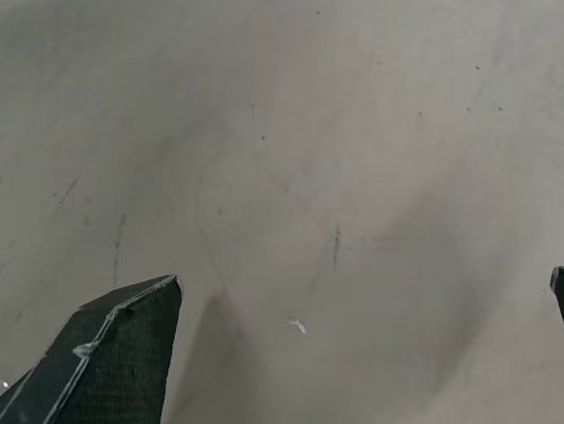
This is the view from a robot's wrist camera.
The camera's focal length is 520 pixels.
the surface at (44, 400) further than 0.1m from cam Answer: no
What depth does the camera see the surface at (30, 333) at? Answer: 0.104m, roughly.
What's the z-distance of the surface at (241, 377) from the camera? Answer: 0.106m or so.
